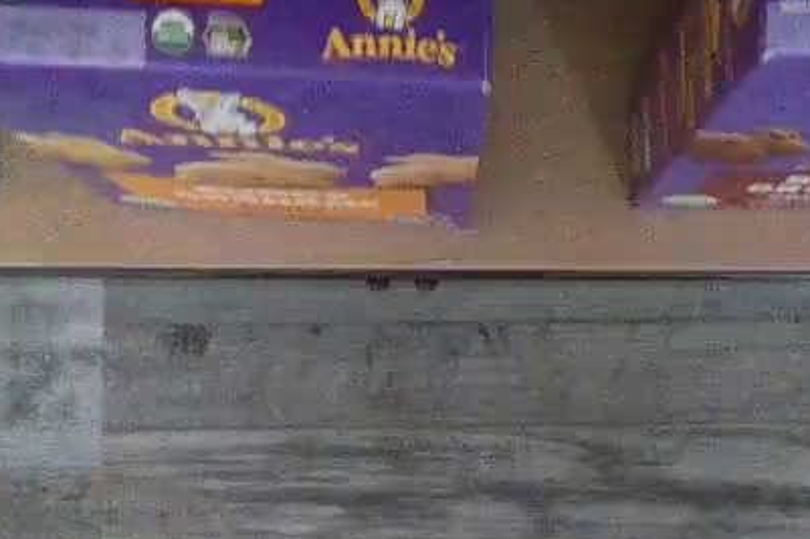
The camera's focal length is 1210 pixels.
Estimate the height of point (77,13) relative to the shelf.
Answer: approx. 7.9 in
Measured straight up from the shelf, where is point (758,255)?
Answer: approx. 0.0 in
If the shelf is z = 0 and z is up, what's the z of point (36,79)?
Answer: approx. 7.5 in
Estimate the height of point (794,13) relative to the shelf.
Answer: approx. 8.0 in
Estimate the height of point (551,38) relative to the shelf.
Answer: approx. 0.0 in
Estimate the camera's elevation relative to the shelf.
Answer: approx. 19.2 in
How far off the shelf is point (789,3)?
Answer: approx. 8.0 in
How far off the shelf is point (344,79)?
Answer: approx. 7.9 in
